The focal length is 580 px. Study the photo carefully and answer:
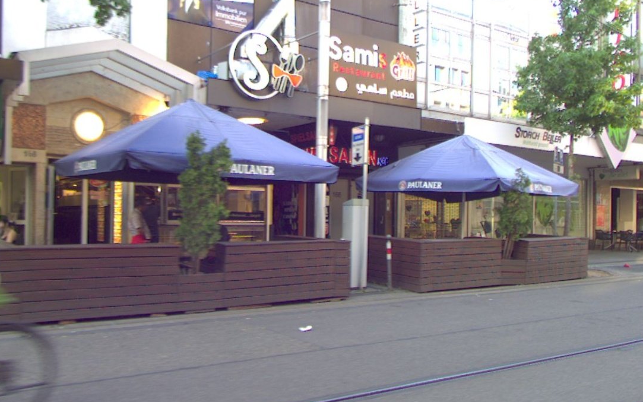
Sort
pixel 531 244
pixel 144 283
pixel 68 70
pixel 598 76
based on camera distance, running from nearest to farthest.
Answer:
1. pixel 144 283
2. pixel 68 70
3. pixel 531 244
4. pixel 598 76

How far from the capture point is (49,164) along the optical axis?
12.0 metres

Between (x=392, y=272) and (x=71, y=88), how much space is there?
7.82 meters

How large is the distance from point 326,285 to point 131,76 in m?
6.31

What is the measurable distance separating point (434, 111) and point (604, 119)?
4837mm

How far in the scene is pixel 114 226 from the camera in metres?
13.4

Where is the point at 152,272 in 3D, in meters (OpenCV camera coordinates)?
(-2.44, 0.98, 8.18)

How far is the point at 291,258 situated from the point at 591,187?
1924 cm

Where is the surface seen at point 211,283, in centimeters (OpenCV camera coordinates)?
(-168, 120, 873)

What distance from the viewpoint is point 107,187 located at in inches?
540

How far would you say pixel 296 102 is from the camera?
517 inches

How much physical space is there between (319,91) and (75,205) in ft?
26.2

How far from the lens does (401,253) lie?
38.8ft

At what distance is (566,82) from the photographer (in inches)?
612

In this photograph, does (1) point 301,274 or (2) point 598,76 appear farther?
(2) point 598,76

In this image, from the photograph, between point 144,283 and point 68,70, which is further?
point 68,70

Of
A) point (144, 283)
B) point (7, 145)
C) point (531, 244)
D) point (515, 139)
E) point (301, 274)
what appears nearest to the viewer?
point (144, 283)

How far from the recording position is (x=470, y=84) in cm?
2071

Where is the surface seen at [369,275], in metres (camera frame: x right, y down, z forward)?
(0.98, 1.52, 12.52)

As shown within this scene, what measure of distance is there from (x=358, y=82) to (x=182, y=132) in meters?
6.51

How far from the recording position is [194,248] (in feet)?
28.1

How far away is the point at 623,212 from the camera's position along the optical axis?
27.3 meters

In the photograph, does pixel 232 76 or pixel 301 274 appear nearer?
pixel 301 274
